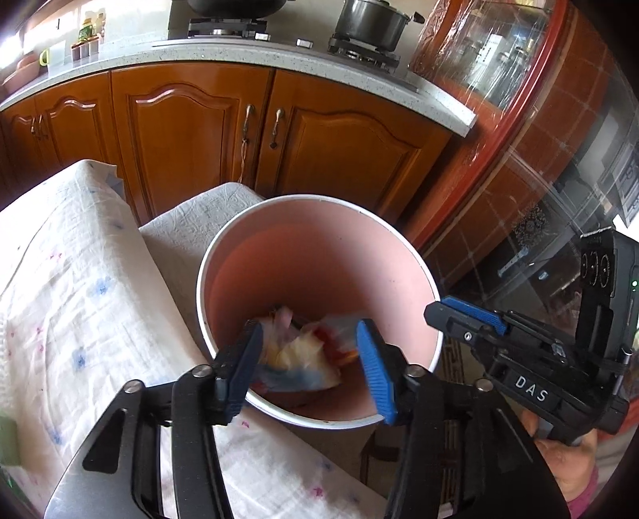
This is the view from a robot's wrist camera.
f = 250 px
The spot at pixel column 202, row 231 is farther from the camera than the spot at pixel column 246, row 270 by 21.6 cm.
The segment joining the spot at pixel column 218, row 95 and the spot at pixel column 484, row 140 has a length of 64.2 cm.
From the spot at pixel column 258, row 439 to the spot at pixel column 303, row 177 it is 61.9 cm.
